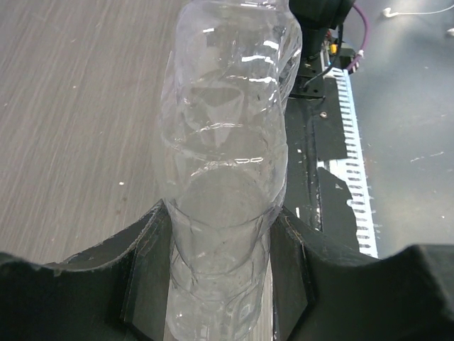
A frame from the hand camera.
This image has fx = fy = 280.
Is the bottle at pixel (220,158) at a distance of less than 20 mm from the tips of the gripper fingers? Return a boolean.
False
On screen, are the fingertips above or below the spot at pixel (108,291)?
Above
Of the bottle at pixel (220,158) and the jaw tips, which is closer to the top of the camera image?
The bottle at pixel (220,158)
